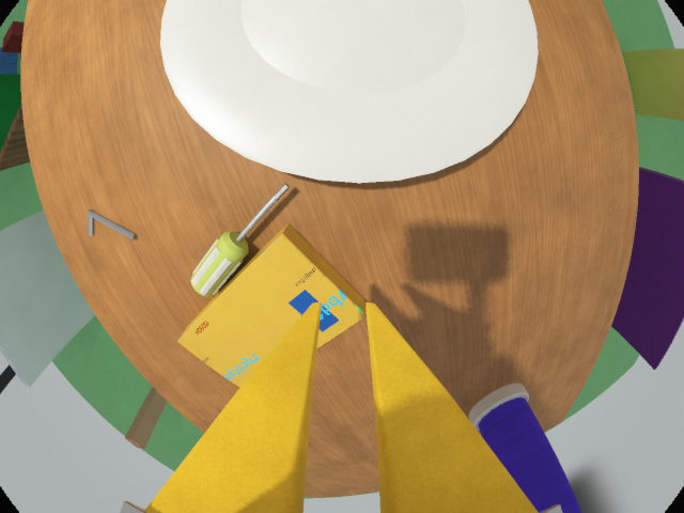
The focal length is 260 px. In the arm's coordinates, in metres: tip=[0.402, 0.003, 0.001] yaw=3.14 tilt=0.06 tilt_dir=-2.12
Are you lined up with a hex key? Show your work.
Hex key: at (108, 223)
Spot straight below the gripper: (340, 240)
Offset right in the image ≈ -0.196 m
Offset up in the image ≈ 0.024 m
Image right, in the arm's axes = (cos(yaw), sin(yaw)) = (cos(3.14), sin(3.14)) = (-1.000, 0.002)
Image up, in the arm's axes = (-sin(yaw), cos(yaw)) = (-0.002, -1.000)
Move = offset right · image right + offset up · image up = -0.196 · (-1.000, 0.002) + 0.024 · (-0.002, -1.000) = (0.196, -0.024) m
New position = tip + move = (0.402, 0.003) + (0.196, -0.024) = (0.598, -0.021) m
Length of the move = √(0.196² + (-0.024)²) = 0.197 m
Lined up (within 0.02 m)? 0.197 ≥ 0.02, so no
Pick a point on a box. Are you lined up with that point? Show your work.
Box: at (270, 307)
Spot straight below the gripper: (340, 240)
Offset right in the image ≈ -0.046 m
Offset up in the image ≈ -0.038 m
Image right, in the arm's axes = (cos(yaw), sin(yaw)) = (cos(3.14), sin(3.14)) = (-1.000, 0.002)
Image up, in the arm's axes = (-sin(yaw), cos(yaw)) = (-0.002, -1.000)
Move = offset right · image right + offset up · image up = -0.046 · (-1.000, 0.002) + (-0.038) · (-0.002, -1.000) = (0.046, 0.038) m
New position = tip + move = (0.402, 0.003) + (0.046, 0.038) = (0.448, 0.041) m
Length of the move = √(0.046² + 0.038²) = 0.060 m
Lined up (within 0.02 m)? 0.060 ≥ 0.02, so no
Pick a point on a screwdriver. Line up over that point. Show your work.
Screwdriver: at (228, 253)
Spot straight below the gripper: (340, 240)
Offset right in the image ≈ -0.070 m
Offset up in the image ≈ 0.001 m
Image right, in the arm's axes = (cos(yaw), sin(yaw)) = (cos(3.14), sin(3.14)) = (-1.000, 0.002)
Image up, in the arm's axes = (-sin(yaw), cos(yaw)) = (-0.002, -1.000)
Move = offset right · image right + offset up · image up = -0.070 · (-1.000, 0.002) + 0.001 · (-0.002, -1.000) = (0.070, -0.001) m
New position = tip + move = (0.402, 0.003) + (0.070, -0.001) = (0.472, 0.002) m
Length of the move = √(0.070² + (-0.001)²) = 0.070 m
Lined up before moving (within 0.02 m)? 0.070 ≥ 0.02, so no
